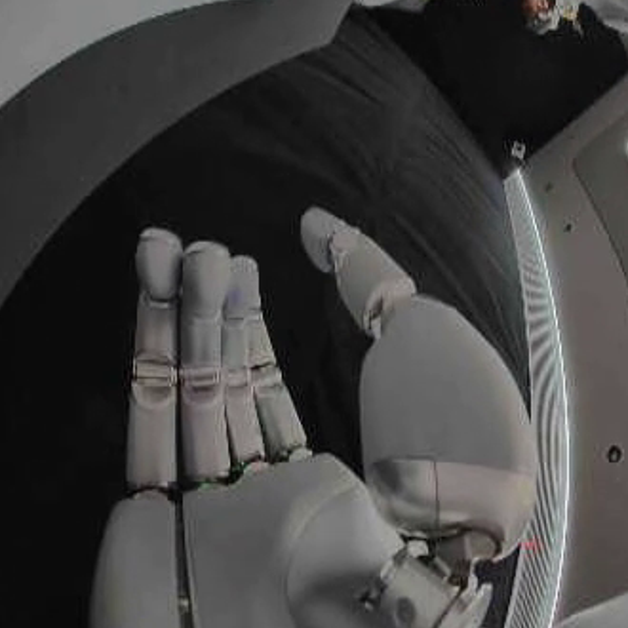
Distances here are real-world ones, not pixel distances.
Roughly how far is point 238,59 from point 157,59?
0.193 meters

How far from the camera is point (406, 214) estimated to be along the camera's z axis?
108.8 centimetres

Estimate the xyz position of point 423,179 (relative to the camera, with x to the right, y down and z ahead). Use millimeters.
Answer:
(624, -611, 1297)

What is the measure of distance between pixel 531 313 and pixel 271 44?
2.272 meters

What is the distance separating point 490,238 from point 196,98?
2031 millimetres

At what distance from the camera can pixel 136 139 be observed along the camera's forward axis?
0.811 ft

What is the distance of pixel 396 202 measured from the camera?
107.7 centimetres

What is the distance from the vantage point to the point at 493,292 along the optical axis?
1.413 metres

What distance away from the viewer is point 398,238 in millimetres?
1001

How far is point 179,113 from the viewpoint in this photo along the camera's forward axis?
11.88 inches

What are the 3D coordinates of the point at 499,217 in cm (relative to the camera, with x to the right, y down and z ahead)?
(177.1, -72.8, 198.7)

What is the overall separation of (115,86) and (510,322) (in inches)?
79.72

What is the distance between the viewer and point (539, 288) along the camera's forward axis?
64.99 inches

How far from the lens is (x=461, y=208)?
58.43 inches

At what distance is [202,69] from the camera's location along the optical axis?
0.278 meters

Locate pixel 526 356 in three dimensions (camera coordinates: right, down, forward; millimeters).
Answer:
(1532, 254, 1458)
